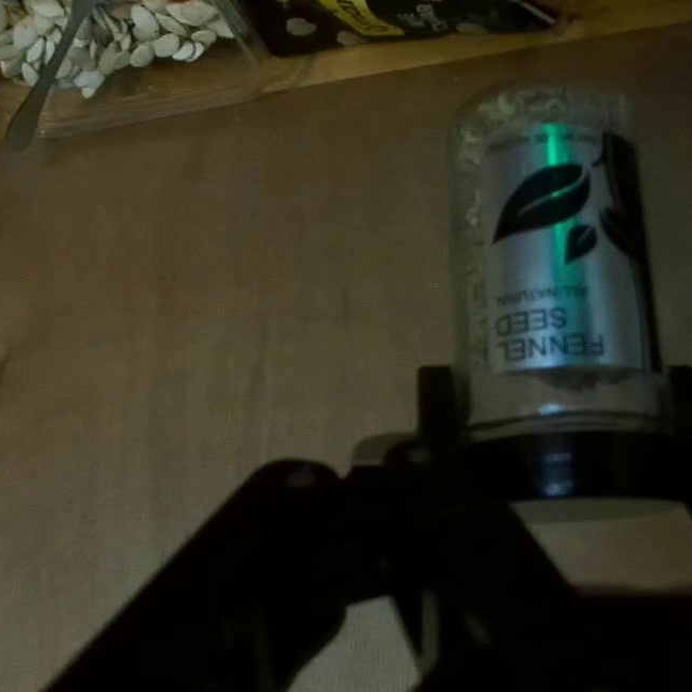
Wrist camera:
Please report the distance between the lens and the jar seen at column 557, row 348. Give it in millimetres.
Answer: 146 mm
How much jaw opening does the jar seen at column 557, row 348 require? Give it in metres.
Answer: 0.040 m
